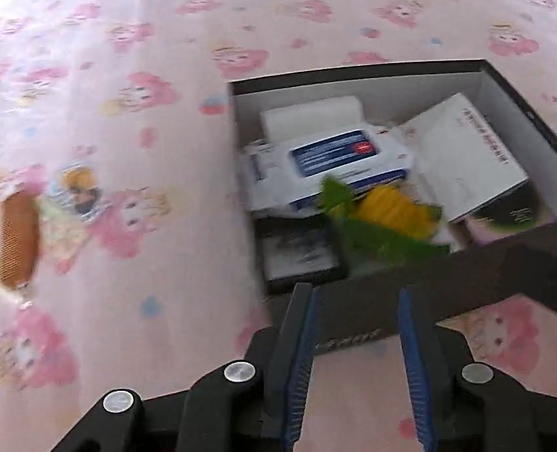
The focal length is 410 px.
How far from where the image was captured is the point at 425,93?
420 mm

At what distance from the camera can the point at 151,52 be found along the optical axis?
54.3cm

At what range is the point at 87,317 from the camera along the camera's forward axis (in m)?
0.325

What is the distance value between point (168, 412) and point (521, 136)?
1.394ft

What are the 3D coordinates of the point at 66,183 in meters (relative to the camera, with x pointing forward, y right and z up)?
(0.410, -0.241, 0.042)

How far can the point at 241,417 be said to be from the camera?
0.076m

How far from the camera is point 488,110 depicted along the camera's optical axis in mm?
418

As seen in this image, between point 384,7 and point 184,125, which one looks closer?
point 184,125

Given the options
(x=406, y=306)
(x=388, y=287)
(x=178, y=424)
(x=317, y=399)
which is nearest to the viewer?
(x=178, y=424)

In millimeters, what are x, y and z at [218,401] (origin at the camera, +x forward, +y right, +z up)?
(75, -13, -35)

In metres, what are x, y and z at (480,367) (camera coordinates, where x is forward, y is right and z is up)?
(0.075, 0.042, -0.031)

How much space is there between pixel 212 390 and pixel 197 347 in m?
0.253

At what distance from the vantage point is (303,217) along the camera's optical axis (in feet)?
1.122

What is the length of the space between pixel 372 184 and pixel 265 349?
0.253 m

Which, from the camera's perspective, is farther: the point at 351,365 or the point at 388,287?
the point at 351,365

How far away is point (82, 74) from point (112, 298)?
36.1cm

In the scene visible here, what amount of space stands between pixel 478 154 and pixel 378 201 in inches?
5.40

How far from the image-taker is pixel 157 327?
1.062 feet

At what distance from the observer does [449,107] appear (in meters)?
0.402

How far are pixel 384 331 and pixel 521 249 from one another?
0.220 m

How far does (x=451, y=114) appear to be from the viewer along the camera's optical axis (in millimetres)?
398

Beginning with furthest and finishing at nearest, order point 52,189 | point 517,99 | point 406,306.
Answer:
1. point 52,189
2. point 517,99
3. point 406,306

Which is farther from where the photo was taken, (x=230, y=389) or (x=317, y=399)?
(x=317, y=399)
